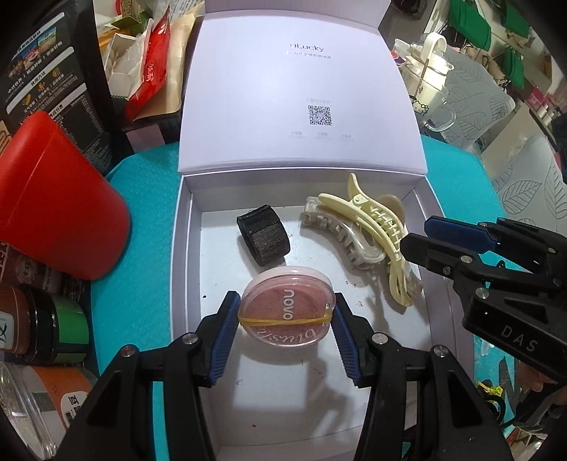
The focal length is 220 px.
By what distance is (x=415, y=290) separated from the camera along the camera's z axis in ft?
0.481

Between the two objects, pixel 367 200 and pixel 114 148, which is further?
pixel 114 148

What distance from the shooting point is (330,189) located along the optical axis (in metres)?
0.185

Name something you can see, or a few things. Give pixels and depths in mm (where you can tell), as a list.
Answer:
- black ring (264, 234)
- red container (60, 199)
- open white box (184, 248): 145 mm
- black pouch (53, 71)
- round pink blush compact (284, 309): 105 mm
- box lid (294, 89): 151 mm

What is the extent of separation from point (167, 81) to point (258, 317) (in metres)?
0.230

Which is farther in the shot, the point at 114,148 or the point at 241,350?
the point at 114,148

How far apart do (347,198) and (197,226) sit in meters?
0.140

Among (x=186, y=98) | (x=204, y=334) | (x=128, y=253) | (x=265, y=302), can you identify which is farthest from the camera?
(x=128, y=253)

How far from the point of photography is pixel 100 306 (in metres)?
0.152

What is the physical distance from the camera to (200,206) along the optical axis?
0.183 metres

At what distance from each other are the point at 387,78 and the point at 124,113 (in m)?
0.290

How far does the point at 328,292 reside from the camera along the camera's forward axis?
0.352 feet

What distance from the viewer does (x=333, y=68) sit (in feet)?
0.509

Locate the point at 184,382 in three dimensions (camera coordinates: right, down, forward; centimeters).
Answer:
(-3.0, 4.4, 5.2)

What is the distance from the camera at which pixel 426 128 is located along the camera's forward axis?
289 mm

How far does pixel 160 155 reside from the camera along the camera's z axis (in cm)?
20.9

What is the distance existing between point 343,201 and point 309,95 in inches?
3.76

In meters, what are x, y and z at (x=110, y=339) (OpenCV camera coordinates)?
(-0.164, 0.095, 0.143)
